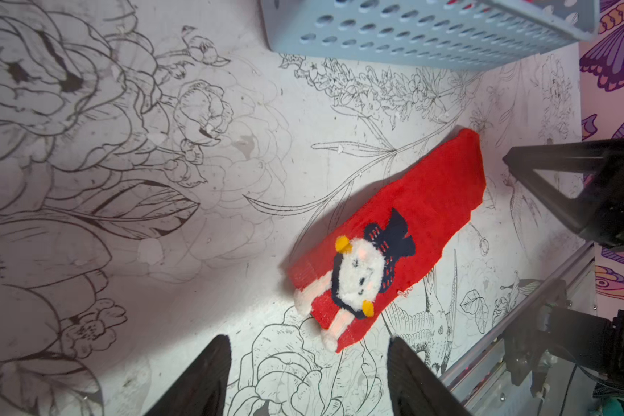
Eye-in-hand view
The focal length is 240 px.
- Which side edge of the image is the basket at x=468, y=34 not close to, right or left? Answer in JSON.
- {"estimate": "left"}
- Panning which way, left or right, would carry the basket at x=468, y=34 out of view before it ever reaches the centre? Answer in JSON.
- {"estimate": "left"}
